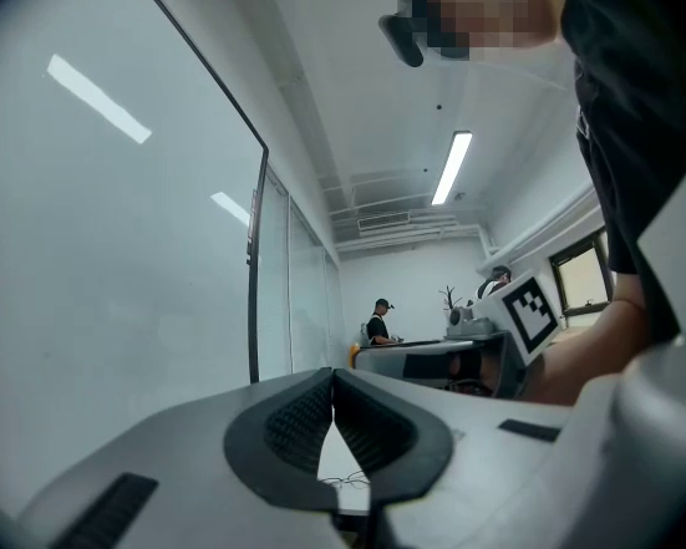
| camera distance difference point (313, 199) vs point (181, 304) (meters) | 2.09 |
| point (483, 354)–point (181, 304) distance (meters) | 0.31 |
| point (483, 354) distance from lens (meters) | 0.14 |
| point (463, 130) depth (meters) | 1.82 |
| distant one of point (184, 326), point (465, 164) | point (465, 164) |
